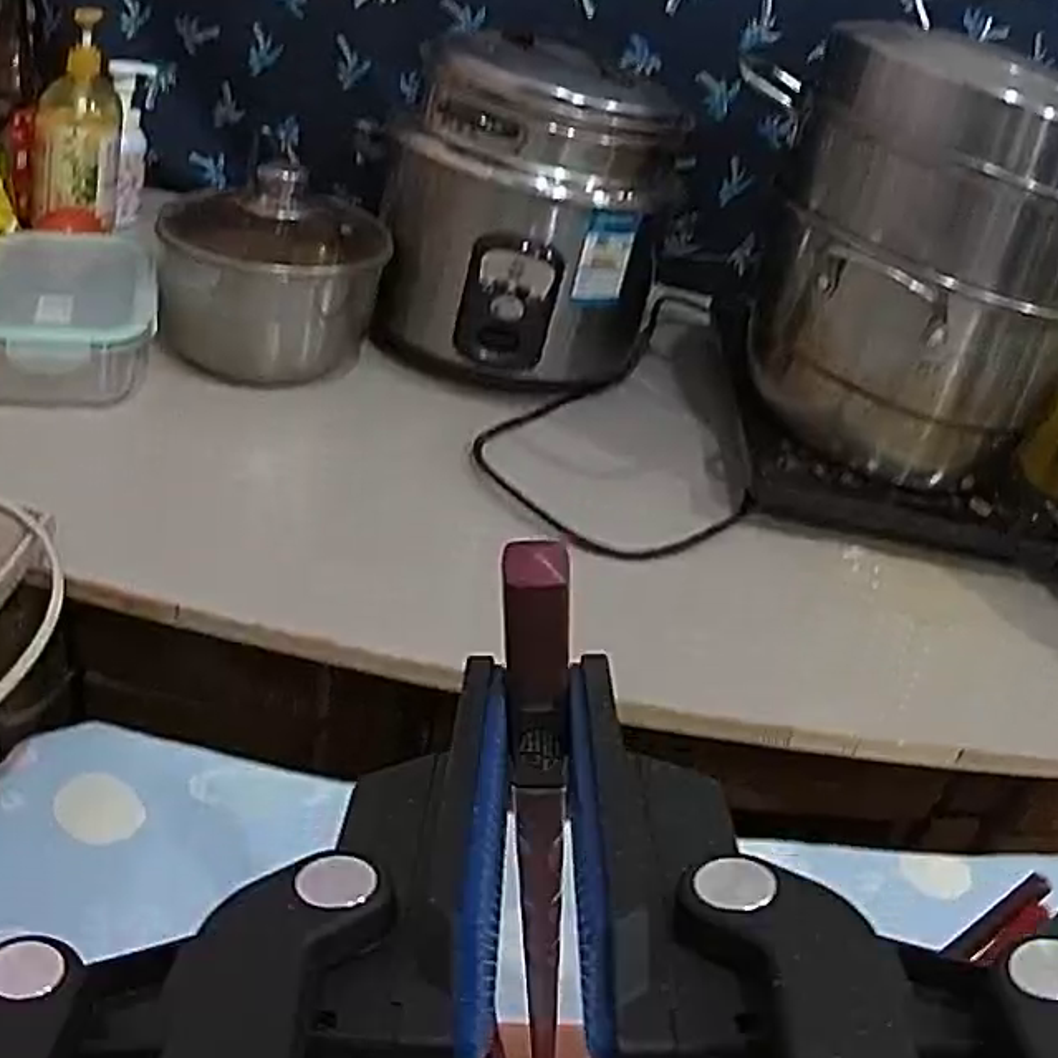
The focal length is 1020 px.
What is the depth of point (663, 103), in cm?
78.9
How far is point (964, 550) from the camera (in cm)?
76.2
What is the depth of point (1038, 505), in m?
0.783
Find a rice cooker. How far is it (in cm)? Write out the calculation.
Position in the image: (537, 169)
Edges: (391, 175), (654, 248)
Size in pixels = √((654 - 391)² + (248 - 175)²) = 273 px
Actual size ≈ 21.8 cm
Distance = focal length · actual size / size in pixels = 1020 · 21.8 / 273 = 81.5 cm
